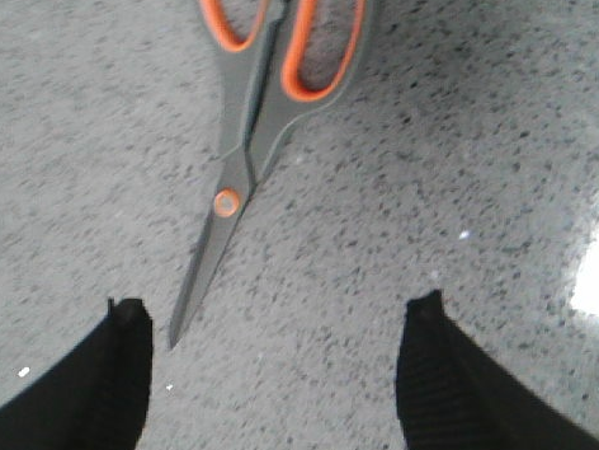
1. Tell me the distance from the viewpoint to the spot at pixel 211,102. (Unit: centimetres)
I'd estimate 26.1 centimeters.
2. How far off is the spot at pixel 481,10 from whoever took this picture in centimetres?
21.1 centimeters from the camera.
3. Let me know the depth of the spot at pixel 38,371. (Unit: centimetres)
Looks like 34.5 centimeters.
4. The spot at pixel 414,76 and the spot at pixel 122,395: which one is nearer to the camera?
It looks like the spot at pixel 122,395 is nearer.
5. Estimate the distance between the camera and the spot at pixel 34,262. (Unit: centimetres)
It's about 32.4 centimeters away.
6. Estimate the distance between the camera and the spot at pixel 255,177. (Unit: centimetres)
I'd say 25.5 centimeters.
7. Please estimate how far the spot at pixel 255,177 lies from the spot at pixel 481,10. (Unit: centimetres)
Best guess: 10.6 centimeters.
